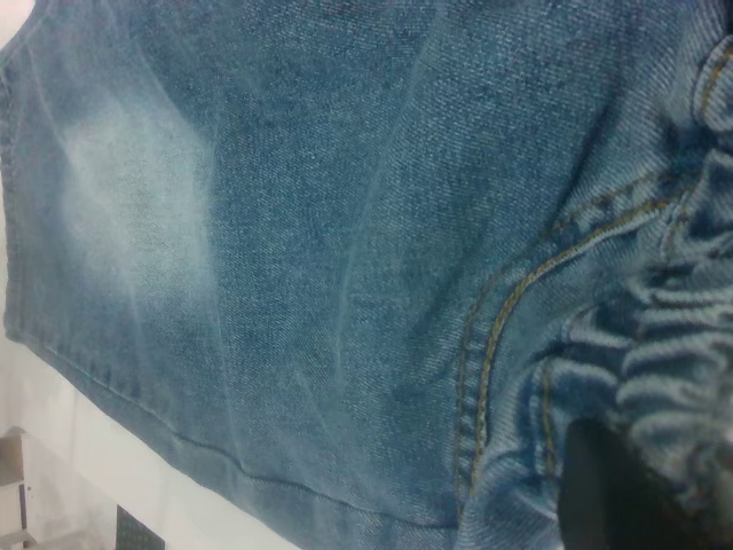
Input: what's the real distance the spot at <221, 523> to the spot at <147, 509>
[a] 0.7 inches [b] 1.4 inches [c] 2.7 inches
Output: c
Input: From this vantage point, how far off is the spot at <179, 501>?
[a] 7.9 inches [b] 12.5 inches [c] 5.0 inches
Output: b
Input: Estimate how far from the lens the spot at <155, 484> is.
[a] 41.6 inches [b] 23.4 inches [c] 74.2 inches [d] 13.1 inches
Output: d
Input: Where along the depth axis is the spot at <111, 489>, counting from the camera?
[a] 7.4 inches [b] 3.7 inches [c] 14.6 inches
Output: c
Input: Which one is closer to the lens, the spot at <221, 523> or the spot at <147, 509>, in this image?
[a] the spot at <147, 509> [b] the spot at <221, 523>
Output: b
